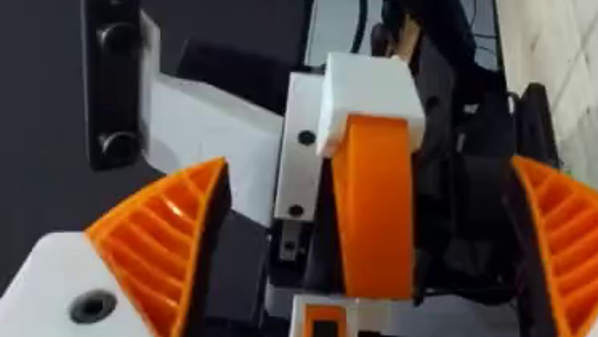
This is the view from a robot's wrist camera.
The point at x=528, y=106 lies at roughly 46.0 centimeters from the camera.
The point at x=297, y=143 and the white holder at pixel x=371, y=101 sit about 6.6 centimeters from each other.
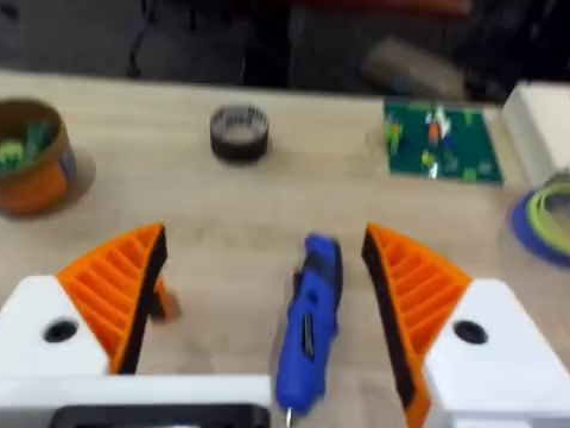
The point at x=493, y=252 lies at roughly 56.9 centimeters from the camera.
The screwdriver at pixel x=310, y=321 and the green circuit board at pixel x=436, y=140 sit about 37.5 centimeters from each other.
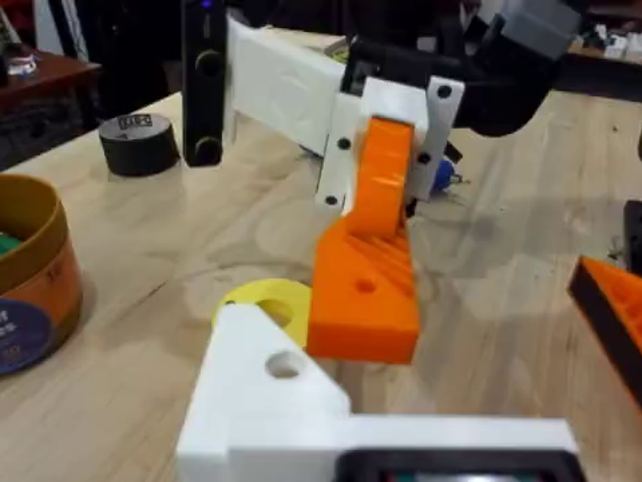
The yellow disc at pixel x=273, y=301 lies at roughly 39.8 centimeters from the camera.
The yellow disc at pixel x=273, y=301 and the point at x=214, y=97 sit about 16.3 centimeters from each other.
